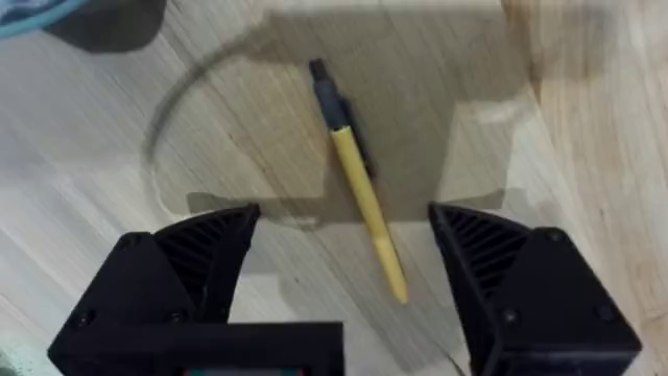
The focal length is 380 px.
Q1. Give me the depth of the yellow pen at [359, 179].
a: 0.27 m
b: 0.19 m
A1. b

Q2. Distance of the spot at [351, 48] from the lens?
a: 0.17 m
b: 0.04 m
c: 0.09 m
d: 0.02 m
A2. a

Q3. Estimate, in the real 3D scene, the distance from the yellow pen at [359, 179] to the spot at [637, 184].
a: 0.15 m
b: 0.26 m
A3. a

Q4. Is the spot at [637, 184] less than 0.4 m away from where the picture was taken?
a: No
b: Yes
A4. b

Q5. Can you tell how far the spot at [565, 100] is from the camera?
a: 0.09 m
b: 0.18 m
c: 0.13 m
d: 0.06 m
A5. b

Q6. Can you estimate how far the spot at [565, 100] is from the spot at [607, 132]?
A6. 0.03 m

